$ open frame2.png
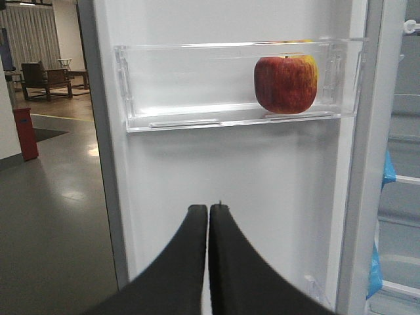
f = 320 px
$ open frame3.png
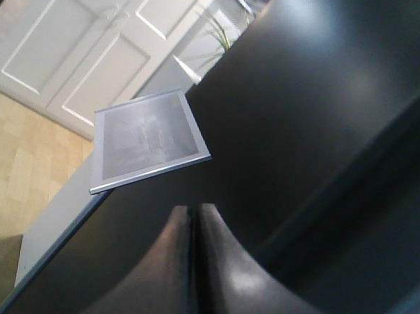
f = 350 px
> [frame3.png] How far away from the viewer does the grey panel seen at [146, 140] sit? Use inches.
26.6 inches.
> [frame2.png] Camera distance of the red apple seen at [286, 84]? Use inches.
14.5 inches.
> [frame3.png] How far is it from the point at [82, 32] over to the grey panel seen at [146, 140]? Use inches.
95.4 inches.
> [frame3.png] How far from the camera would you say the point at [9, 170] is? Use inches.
85.4 inches.
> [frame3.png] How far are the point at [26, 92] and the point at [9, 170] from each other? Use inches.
40.5 inches.
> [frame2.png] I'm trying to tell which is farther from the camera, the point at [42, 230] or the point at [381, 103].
The point at [42, 230].
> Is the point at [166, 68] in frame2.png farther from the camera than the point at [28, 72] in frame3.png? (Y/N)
N.
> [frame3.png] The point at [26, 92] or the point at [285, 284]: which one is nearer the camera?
The point at [285, 284].
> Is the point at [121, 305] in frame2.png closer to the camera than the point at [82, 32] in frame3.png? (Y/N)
Y.
